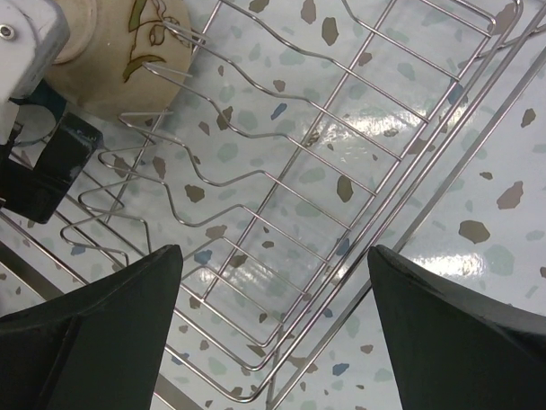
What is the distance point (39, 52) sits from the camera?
5.27 inches

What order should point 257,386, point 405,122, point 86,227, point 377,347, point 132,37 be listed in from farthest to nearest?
1. point 86,227
2. point 257,386
3. point 377,347
4. point 405,122
5. point 132,37

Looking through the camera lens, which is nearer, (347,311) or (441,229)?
(441,229)

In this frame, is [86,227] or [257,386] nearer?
[257,386]

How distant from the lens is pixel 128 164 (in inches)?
12.75

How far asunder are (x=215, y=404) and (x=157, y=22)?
319 mm

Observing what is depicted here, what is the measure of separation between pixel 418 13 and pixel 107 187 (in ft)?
0.973

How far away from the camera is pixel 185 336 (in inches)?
12.81

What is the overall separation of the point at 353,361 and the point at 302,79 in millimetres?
231

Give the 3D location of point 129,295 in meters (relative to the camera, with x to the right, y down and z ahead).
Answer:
(-0.041, 0.026, 0.100)

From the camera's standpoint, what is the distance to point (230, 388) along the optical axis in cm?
31.8

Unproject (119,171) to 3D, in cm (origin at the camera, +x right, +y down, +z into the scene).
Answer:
(-14.1, -3.1, 32.7)

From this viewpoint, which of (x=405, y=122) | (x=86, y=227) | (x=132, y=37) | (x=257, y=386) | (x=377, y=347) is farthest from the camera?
(x=86, y=227)

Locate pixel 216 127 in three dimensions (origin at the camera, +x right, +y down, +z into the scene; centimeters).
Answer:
(-4.7, -6.5, 29.8)

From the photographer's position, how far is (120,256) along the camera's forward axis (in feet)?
1.102

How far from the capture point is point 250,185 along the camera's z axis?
29.5 centimetres

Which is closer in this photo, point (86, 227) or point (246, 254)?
point (246, 254)

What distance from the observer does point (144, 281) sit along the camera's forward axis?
0.364ft

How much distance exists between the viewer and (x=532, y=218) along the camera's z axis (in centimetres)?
24.4

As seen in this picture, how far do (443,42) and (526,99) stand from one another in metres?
0.069

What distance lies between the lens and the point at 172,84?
25.9 cm

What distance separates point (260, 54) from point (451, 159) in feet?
0.546

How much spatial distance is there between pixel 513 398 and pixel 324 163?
225 millimetres
